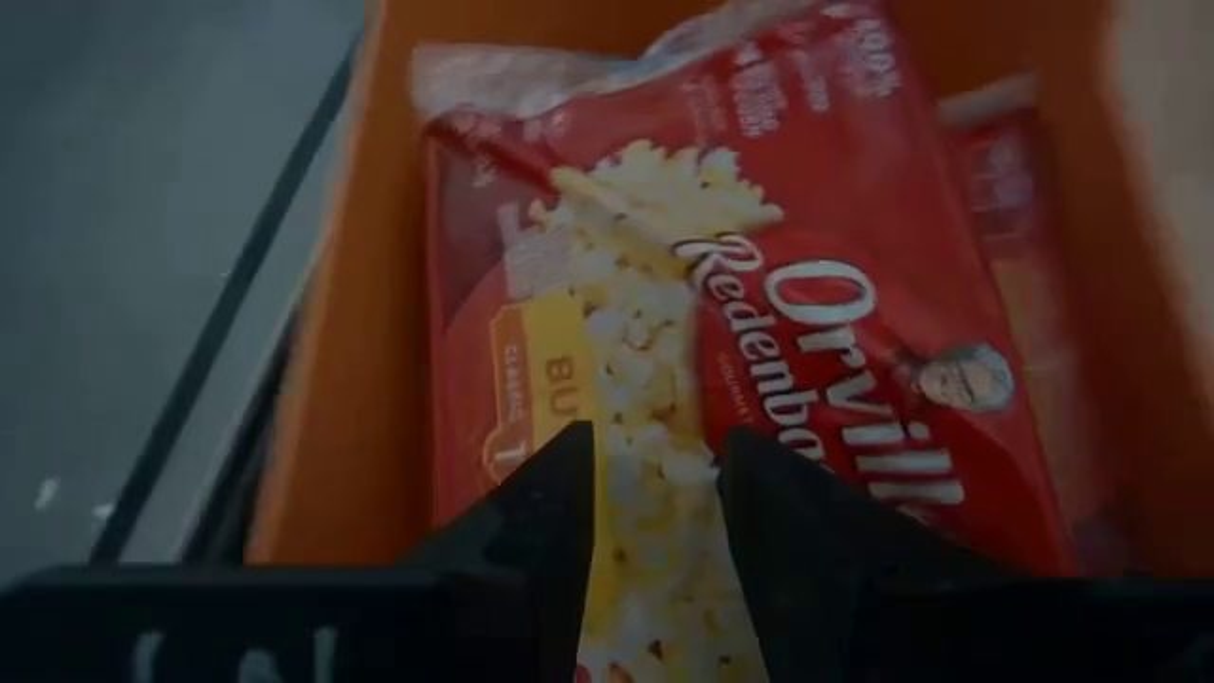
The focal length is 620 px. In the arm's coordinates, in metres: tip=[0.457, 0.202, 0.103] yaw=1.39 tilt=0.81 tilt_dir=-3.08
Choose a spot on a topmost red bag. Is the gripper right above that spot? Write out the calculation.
Topmost red bag: at (759, 361)
Going straight down, the gripper lands at: (668, 455)
Error right in the picture ≈ 0.018 m
Error up in the picture ≈ 0.015 m
Picture right, in the arm's axes = (cos(yaw), sin(yaw)) = (cos(1.39), sin(1.39)) = (0.180, 0.984)
Picture up, in the arm's axes = (-sin(yaw), cos(yaw)) = (-0.984, 0.180)
Move = error right * picture right + error up * picture up = 0.018 * (0.180, 0.984) + 0.015 * (-0.984, 0.180) = (-0.012, 0.020) m
New position = tip + move = (0.457, 0.202) + (-0.012, 0.020) = (0.445, 0.222) m
Length of the move = sqrt((-0.012)^2 + 0.020^2) = 0.023 m
Lined up (within 0.02 m)? 0.023 >= 0.02, so no
